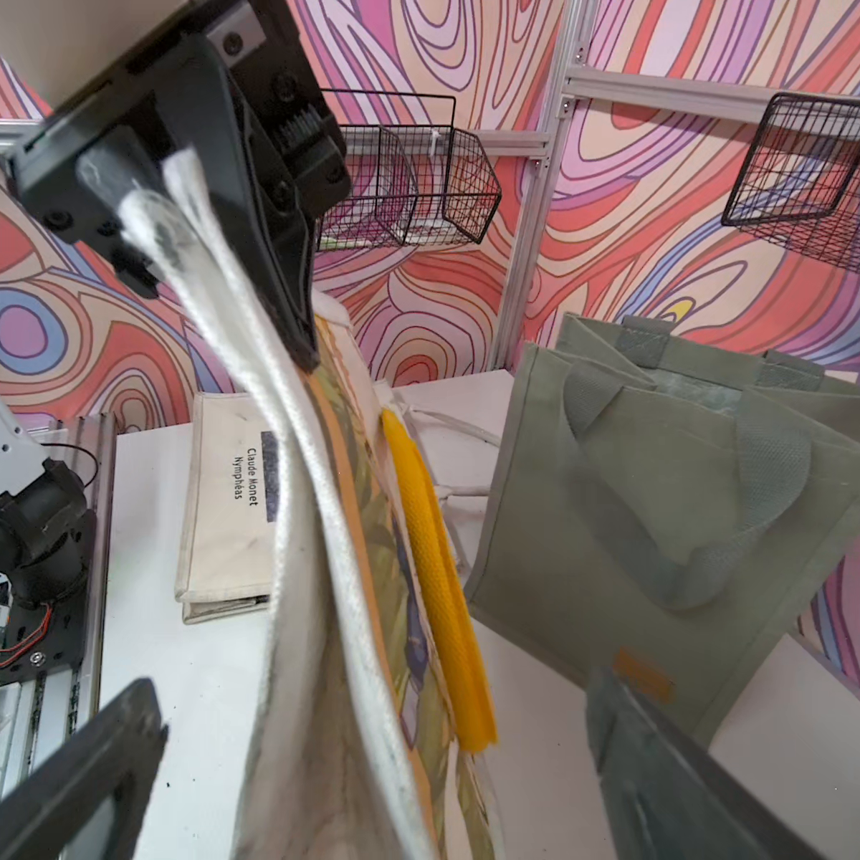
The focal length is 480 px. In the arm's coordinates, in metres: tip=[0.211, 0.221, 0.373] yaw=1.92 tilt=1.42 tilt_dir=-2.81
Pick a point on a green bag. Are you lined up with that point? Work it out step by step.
Green bag: at (690, 479)
Where the gripper would land if lowered vertically: (377, 750)
Error right in the picture ~ 0.245 m
Error up in the picture ~ 0.234 m
Picture right, in the arm's axes = (cos(yaw), sin(yaw)) = (cos(1.92), sin(1.92)) = (-0.342, 0.940)
Picture up, in the arm's axes = (-sin(yaw), cos(yaw)) = (-0.940, -0.342)
Move = error right * picture right + error up * picture up = 0.245 * (-0.342, 0.940) + 0.234 * (-0.940, -0.342) = (-0.304, 0.150) m
Goal = tip + move = (0.211, 0.221) + (-0.304, 0.150) = (-0.093, 0.371) m
Length of the move = sqrt((-0.304)**2 + 0.150**2) = 0.339 m
Lined up (within 0.02 m)? 0.339 >= 0.02, so no
